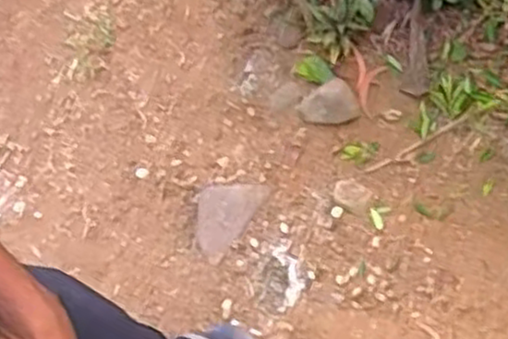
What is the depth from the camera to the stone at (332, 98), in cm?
157.7
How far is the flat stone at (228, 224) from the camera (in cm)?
149.0
